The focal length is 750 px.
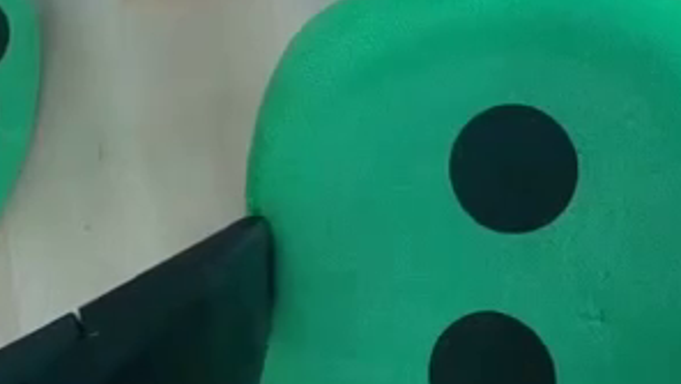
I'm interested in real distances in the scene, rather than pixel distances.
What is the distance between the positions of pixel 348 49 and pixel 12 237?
11.9 centimetres

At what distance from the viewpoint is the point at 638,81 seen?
0.275ft

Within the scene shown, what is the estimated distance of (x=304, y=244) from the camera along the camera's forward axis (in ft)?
0.33

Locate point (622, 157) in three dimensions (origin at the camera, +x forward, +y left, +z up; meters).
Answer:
(0.085, -0.034, 0.004)

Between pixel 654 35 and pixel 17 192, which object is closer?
pixel 654 35

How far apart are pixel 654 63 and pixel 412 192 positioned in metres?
0.03

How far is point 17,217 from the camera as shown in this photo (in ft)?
0.61

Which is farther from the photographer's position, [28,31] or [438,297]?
[28,31]

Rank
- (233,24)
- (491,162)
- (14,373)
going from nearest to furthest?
1. (14,373)
2. (491,162)
3. (233,24)

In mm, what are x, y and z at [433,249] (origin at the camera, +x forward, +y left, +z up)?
(95, -12, -7)

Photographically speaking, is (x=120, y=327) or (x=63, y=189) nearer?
(x=120, y=327)

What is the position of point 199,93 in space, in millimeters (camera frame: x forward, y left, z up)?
(170, 30, 22)

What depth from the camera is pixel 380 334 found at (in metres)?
0.10

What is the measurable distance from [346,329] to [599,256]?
0.110ft

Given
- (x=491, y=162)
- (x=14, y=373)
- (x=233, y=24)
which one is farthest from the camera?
(x=233, y=24)

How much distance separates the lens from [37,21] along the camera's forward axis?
7.11 inches

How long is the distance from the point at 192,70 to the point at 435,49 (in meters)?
0.09

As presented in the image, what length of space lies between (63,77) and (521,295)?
0.13 meters

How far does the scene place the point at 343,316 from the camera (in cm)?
9.9

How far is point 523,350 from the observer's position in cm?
9.2

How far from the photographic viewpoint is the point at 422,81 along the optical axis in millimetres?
93

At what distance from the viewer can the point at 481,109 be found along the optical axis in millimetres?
91
